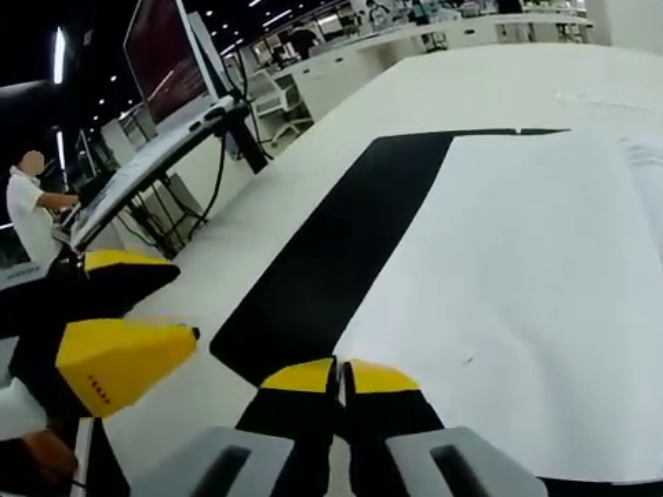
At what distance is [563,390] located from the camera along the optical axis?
85 millimetres

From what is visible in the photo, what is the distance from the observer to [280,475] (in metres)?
0.05

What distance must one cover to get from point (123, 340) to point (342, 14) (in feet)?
20.83

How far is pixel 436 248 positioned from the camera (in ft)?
0.61

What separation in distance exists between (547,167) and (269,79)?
3.10 metres

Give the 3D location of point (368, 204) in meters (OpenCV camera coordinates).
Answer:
(0.034, -0.040, 0.260)

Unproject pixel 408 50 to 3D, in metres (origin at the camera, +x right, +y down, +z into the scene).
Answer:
(0.916, -2.349, 2.787)

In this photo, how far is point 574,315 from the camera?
105mm

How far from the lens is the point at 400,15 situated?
13.413 ft

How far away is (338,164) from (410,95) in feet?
0.81

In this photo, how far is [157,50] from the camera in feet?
1.02

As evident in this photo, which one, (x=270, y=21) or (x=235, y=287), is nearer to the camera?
(x=235, y=287)

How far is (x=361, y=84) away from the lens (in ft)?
7.16

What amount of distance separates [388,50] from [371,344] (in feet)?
10.16

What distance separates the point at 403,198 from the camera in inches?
9.64

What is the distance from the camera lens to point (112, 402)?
0.200 ft

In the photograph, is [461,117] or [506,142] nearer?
[506,142]

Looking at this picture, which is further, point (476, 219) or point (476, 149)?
point (476, 149)

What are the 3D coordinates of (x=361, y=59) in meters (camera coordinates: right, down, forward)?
(0.253, -1.585, 2.071)

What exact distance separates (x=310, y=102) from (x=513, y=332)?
2822 mm

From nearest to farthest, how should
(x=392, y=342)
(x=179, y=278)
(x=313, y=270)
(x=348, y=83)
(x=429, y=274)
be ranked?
(x=392, y=342) < (x=429, y=274) < (x=313, y=270) < (x=179, y=278) < (x=348, y=83)

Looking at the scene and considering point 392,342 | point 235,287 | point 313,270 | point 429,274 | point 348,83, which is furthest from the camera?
point 348,83

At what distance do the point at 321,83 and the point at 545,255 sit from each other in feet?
8.73
